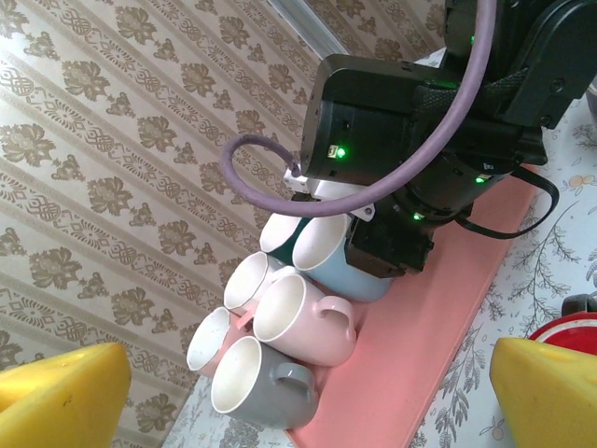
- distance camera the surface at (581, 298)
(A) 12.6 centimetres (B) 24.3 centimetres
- (B) 24.3 centimetres
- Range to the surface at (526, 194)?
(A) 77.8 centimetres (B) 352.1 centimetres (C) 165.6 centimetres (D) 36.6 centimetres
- (D) 36.6 centimetres
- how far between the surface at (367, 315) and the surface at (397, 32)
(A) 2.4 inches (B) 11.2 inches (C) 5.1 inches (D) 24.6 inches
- (D) 24.6 inches
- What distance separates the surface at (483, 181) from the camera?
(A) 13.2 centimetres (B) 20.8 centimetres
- (B) 20.8 centimetres
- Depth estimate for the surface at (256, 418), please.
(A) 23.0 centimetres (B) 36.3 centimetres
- (B) 36.3 centimetres
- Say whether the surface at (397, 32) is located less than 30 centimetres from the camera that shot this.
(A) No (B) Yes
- (A) No
